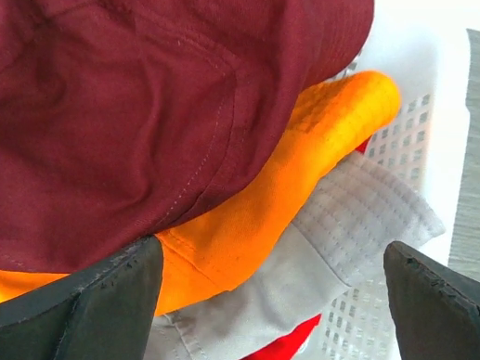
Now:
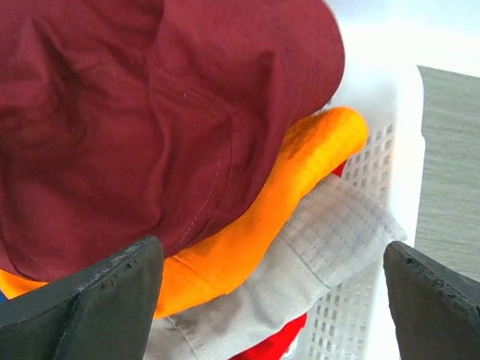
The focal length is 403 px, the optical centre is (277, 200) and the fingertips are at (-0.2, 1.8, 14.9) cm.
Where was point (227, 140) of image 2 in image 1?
[229, 96]
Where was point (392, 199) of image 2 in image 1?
[426, 182]
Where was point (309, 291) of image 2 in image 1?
[327, 289]
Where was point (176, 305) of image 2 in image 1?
[172, 303]
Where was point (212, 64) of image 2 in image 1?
[210, 0]
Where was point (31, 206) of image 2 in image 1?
out of view
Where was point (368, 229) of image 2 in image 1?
[399, 219]
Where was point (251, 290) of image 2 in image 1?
[258, 287]
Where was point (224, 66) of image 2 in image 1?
[225, 2]
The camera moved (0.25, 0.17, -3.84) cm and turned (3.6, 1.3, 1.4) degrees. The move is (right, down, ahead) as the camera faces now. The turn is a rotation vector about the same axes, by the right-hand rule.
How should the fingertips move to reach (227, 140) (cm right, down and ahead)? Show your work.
Same point in image 1: (229, 96)
Lens distortion: too large to triangulate
Estimated depth ≈ 20.4 cm
Right of the camera = (x - centre x) * depth / focal length = (227 - 277) * 20.4 / 403 = -2.5 cm
Down from the camera = (y - centre y) * depth / focal length = (140 - 200) * 20.4 / 403 = -3.0 cm
Offset = (right, down, depth) - fingertips = (-2.5, -3.0, 20.4) - (-0.2, 1.8, 14.9) = (-2.3, -4.8, 5.5) cm
Between the fingers? no
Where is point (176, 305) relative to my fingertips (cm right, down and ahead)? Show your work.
Same point in image 1: (172, 303)
Lens distortion: small
Without the rotation = (172, 303) rotated by (-3.6, -1.3, -1.4) degrees = (163, 334)
Parallax in y = 334 - 305 = 29 px
Pixels from centre = 334 - 200 = 134 px
Depth = (focal length * move down - pixels from centre * move ahead) / parallax = (403 * 0.17 - 134 * (-3.84)) / 29 = (68.51 - (-514.56)) / 29 = 583.07 / 29 = 20.1 cm
Right of the camera = (x - centre x) * depth / focal length = (176 - 277) * 20.1 / 403 = -5.0 cm
Down from the camera = (y - centre y) * depth / focal length = (305 - 200) * 20.1 / 403 = 5.2 cm
Offset = (right, down, depth) - fingertips = (-5.0, 5.2, 20.1) - (-0.2, 1.8, 14.9) = (-4.8, 3.4, 5.2) cm
Between the fingers? no
